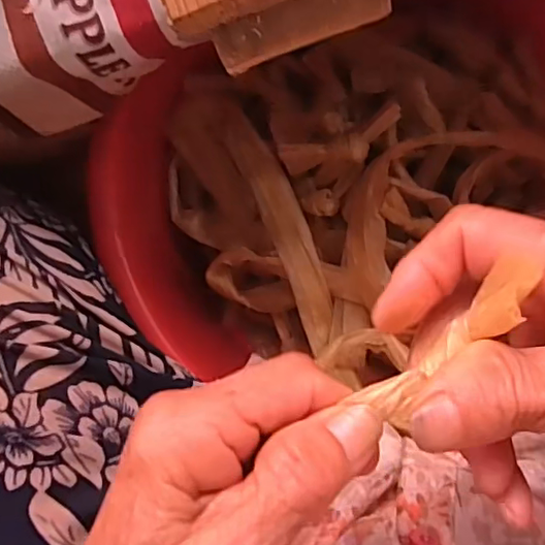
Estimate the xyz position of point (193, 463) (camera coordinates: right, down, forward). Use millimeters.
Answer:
(-20, 49, 164)

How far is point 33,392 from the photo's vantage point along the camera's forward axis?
0.860ft

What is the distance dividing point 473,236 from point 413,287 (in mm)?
23

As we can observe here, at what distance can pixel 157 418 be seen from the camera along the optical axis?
0.17 m

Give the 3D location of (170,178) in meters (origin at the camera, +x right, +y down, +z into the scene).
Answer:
(-0.065, -0.063, 0.399)

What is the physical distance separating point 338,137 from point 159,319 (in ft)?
0.48

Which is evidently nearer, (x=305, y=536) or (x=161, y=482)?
(x=161, y=482)

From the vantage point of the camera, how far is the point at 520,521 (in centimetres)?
18.3

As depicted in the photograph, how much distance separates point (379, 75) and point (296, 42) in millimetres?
181

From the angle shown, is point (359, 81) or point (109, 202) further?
point (359, 81)

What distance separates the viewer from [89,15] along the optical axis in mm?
237

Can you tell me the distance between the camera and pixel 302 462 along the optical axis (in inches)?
6.48

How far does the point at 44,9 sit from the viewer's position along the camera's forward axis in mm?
235

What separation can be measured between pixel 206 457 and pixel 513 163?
0.966 feet

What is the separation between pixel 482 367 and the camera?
165 millimetres

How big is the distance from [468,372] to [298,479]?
0.05 m

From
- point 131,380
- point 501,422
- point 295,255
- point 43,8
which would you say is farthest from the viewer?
point 295,255

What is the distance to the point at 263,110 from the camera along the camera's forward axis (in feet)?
1.23

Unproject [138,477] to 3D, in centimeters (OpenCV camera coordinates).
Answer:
(-3.4, 5.2, 16.5)

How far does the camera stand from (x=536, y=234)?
6.71 inches

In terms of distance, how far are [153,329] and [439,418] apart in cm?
20.4

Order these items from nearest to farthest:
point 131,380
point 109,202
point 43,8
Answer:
1. point 43,8
2. point 131,380
3. point 109,202

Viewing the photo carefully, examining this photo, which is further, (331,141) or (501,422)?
(331,141)
